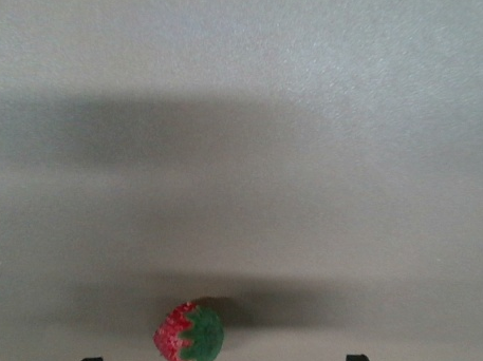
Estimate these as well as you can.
The width across the strawberry located at x=189, y=334 works out to 3.2 centimetres.
Seen from the camera, the strawberry located at x=189, y=334 lies at a depth of 19.1 centimetres.
